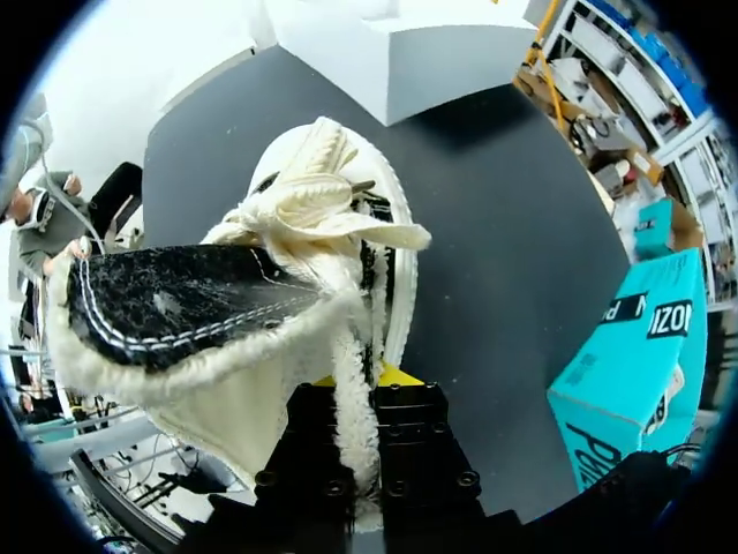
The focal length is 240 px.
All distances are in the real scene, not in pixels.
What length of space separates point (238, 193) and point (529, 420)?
1.503 ft

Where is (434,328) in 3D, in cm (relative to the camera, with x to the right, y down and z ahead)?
(6.3, 5.3, 23.2)

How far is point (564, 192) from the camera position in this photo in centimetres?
25.0

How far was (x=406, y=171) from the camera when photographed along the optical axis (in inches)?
10.20

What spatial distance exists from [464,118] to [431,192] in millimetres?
140

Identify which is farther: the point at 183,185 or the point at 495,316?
the point at 183,185

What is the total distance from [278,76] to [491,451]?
64.0cm

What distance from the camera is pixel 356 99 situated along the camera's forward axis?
27.3 centimetres

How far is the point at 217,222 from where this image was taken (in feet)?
0.846

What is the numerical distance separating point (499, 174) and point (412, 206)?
0.418 ft

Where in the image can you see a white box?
[404, 58]

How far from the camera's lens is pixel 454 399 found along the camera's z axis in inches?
8.63

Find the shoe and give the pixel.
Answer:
(185,306)

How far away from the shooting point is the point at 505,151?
0.261 metres

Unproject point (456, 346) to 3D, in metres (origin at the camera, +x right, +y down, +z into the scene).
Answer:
(0.086, 0.073, 0.228)

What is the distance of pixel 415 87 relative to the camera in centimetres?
21.9

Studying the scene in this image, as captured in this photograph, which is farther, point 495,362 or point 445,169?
point 445,169

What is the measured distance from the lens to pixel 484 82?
0.260m

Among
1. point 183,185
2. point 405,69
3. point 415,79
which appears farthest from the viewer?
point 183,185
